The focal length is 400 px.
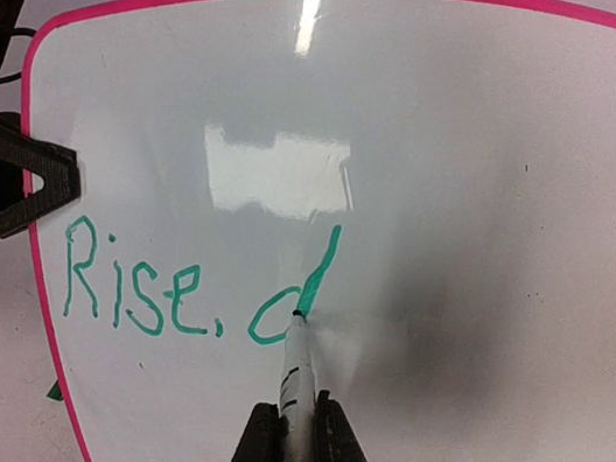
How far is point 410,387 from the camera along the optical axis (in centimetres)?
14.4

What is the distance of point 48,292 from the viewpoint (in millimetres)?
165

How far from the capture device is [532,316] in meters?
0.129

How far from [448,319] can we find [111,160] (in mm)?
139

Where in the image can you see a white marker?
[296, 375]

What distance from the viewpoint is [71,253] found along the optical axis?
0.514ft

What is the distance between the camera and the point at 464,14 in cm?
10.9

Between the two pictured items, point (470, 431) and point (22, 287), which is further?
point (22, 287)

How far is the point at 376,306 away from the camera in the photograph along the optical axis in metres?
0.138

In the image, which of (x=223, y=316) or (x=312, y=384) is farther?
(x=223, y=316)

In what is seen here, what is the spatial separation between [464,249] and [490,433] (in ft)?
0.275

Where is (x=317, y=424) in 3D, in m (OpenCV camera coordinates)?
(0.002, 0.043, 0.084)

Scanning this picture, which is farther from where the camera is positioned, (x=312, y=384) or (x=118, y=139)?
(x=118, y=139)

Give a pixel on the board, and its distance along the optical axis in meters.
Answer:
(478,170), 0.121 meters

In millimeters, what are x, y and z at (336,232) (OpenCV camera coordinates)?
(10, 1, 134)

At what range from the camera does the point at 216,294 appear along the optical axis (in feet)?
0.486

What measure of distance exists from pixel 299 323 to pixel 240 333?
0.96 inches

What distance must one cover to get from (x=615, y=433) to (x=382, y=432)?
4.47 inches

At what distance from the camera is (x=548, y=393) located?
0.135 metres
